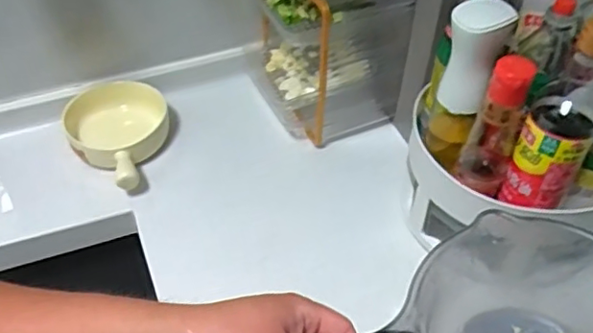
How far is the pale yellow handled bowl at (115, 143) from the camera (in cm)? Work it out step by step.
Edge pixels: (71, 98), (160, 150)
Physical size ≈ 14.7 cm
Size in the image = √((160 − 71)² + (150 − 98)²) = 103 px
Focal length ≈ 600 px
Depth = focal length × physical size / size in the image = 600 × 14.7 / 103 = 85.6 cm
